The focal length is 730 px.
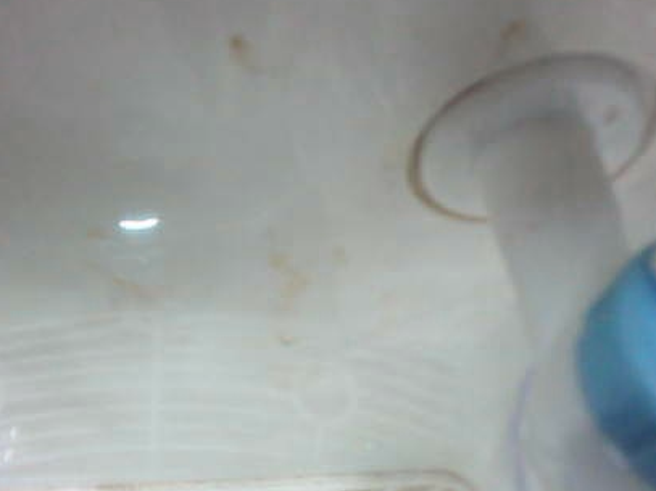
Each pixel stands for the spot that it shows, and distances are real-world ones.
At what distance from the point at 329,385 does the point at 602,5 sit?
113 millimetres

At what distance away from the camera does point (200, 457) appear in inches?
8.39

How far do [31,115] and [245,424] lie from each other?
12.4 cm

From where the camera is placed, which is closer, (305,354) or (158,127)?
(158,127)

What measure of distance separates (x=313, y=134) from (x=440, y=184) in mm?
23

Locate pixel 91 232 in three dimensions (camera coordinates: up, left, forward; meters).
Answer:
(0.002, 0.036, 0.109)

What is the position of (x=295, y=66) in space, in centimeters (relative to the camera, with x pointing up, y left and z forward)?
(2.1, 0.4, 8.6)

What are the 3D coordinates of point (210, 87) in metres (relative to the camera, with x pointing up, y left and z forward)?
(0.018, 0.014, 0.085)

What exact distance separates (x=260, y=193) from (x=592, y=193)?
4.6cm

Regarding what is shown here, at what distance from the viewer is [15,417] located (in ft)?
0.562

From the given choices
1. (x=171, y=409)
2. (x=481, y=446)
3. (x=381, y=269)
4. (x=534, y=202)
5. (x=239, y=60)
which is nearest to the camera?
(x=239, y=60)

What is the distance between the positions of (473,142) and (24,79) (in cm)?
5.8

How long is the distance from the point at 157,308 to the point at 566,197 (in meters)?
0.074

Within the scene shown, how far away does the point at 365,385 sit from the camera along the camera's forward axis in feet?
0.581

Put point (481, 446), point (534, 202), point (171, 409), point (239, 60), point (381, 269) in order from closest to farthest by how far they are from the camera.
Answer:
point (239, 60)
point (534, 202)
point (381, 269)
point (171, 409)
point (481, 446)

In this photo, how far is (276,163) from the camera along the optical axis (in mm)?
101

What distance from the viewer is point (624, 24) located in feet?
0.287

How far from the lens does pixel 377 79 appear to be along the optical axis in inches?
3.52

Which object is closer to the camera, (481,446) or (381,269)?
(381,269)

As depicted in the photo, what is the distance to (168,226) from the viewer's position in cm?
11.1

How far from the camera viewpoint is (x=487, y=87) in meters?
0.093

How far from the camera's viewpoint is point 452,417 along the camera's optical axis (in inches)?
7.99
